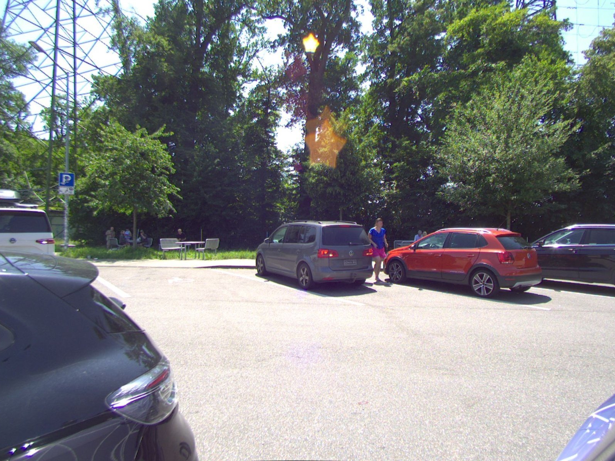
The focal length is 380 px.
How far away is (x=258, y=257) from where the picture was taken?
11.8 m

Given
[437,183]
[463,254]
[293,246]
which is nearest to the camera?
[463,254]

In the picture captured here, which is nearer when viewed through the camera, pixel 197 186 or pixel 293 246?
pixel 293 246

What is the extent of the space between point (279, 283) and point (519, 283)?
5.44 meters

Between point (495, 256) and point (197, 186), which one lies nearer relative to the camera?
point (495, 256)

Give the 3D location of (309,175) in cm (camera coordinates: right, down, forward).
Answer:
(7, -258, 1849)

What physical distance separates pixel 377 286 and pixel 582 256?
4954 millimetres

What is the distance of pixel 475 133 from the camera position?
20.4 meters

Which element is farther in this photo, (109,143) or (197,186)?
(197,186)

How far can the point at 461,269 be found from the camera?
8.88 metres

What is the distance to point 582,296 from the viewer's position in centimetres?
846

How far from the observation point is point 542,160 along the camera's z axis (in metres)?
17.5

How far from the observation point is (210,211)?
26.3m

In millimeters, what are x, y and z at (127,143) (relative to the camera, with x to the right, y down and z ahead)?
(-8355, -3880, 17436)

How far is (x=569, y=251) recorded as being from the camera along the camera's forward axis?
9.60 meters

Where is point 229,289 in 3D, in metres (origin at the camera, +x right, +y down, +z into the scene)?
(-1.81, 1.30, 8.79)

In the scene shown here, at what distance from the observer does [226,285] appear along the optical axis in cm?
938

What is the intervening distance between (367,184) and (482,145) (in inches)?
213

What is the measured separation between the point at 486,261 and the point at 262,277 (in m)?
5.72

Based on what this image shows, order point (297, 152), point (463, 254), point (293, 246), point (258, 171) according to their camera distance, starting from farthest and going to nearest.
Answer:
point (258, 171)
point (297, 152)
point (293, 246)
point (463, 254)

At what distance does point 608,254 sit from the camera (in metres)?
9.02

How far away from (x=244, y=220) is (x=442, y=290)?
23487 mm

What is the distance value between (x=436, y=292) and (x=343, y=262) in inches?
86.3
